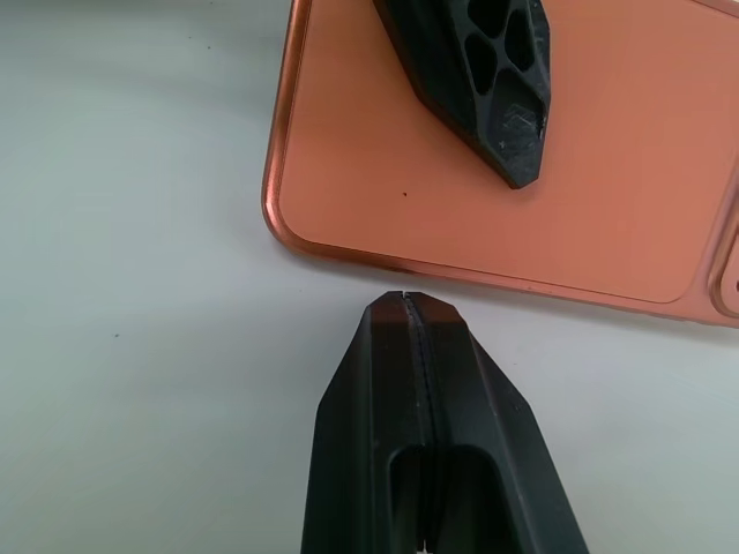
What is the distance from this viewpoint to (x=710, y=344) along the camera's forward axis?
0.121 m

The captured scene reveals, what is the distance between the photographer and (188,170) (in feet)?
0.321

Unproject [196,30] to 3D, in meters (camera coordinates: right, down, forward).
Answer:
(-0.039, -0.058, 0.107)

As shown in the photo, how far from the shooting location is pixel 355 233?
101 millimetres

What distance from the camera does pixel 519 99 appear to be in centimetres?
9.7

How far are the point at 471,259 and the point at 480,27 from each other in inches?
1.88

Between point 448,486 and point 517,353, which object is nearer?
point 448,486

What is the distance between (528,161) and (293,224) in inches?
2.13

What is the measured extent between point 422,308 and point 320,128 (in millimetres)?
45

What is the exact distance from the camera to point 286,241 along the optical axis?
0.323ft

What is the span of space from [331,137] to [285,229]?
0.022 metres

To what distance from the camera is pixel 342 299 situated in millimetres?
98

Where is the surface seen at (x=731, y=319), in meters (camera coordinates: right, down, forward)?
(0.100, 0.012, 0.123)

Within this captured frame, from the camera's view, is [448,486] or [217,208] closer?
[448,486]

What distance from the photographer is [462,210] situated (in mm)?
104

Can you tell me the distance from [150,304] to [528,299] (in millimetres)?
84

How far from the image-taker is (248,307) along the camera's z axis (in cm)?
9.5

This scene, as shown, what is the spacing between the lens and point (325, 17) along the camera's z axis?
0.095m

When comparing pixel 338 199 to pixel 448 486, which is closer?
pixel 448 486

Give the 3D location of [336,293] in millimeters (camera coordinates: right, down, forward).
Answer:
(-6, 4, 98)

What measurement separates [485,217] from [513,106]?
0.080 feet
